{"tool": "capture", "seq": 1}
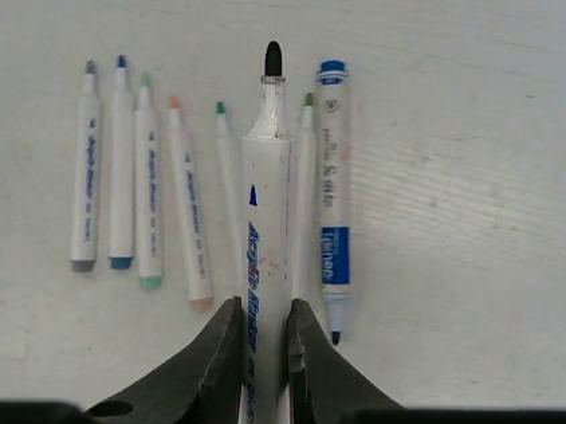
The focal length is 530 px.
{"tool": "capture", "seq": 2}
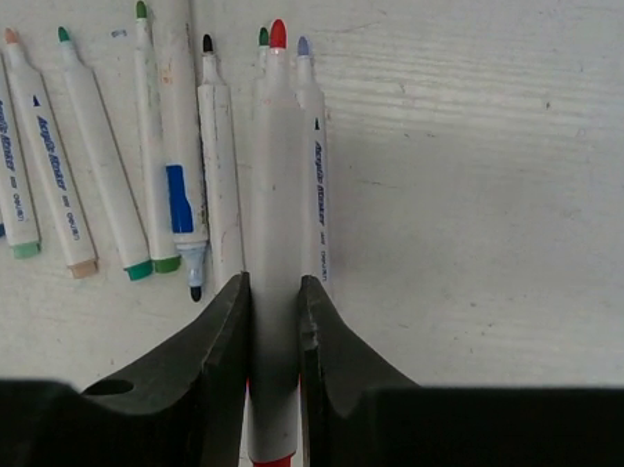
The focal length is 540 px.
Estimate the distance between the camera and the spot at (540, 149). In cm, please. 20.4 cm
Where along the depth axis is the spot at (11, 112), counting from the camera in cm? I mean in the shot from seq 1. 29.8 cm
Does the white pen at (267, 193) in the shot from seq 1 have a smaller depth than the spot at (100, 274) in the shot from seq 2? yes
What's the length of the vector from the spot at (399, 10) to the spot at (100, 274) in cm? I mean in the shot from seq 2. 17.1 cm
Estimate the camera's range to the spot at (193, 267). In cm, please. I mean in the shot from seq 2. 22.6 cm
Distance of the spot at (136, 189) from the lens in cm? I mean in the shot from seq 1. 27.9 cm
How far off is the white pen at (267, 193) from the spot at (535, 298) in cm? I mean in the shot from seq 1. 18.6 cm
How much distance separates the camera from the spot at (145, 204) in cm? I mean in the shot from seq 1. 27.3 cm
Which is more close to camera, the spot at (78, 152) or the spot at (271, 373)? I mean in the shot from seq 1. the spot at (271, 373)
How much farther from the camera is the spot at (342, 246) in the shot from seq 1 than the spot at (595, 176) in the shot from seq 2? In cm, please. 5.2 cm
